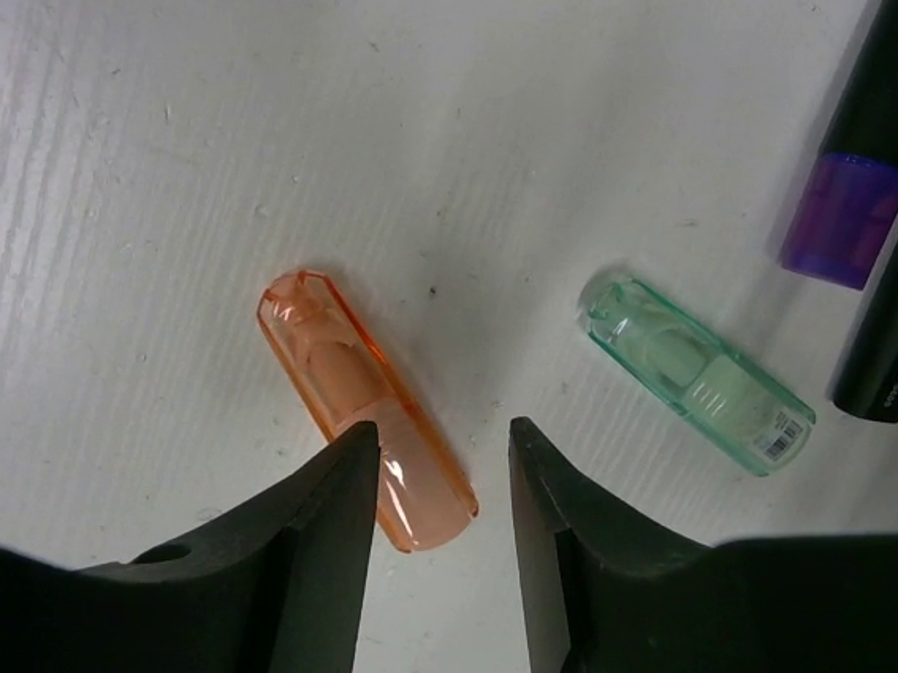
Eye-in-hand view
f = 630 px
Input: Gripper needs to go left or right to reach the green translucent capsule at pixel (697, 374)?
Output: right
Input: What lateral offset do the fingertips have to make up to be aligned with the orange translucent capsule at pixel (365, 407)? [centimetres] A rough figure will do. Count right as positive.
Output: -2
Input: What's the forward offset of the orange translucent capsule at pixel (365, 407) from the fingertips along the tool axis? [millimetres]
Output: 9
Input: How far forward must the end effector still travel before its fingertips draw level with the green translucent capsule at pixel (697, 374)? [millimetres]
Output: 25
